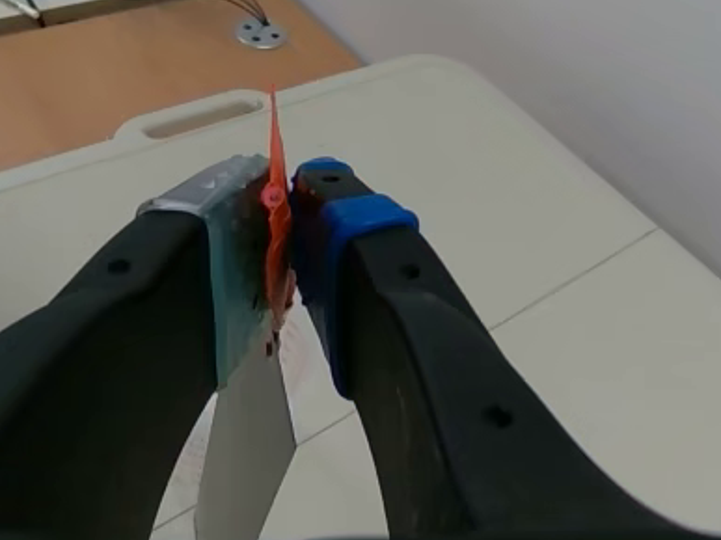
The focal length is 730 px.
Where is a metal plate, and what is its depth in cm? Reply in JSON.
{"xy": [258, 34], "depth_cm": 107.1}
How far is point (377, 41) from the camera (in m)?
1.03
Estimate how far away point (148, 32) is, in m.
1.02
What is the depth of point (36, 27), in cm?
99.2
